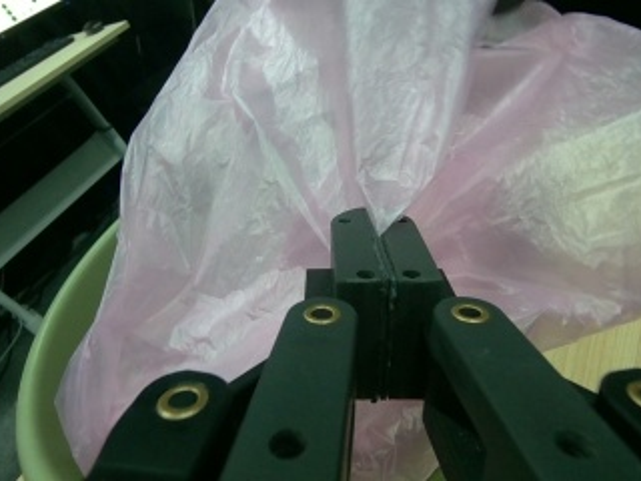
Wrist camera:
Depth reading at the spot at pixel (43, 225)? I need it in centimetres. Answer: approx. 172.2 centimetres
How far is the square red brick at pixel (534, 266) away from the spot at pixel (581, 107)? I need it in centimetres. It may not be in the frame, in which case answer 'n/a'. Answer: n/a
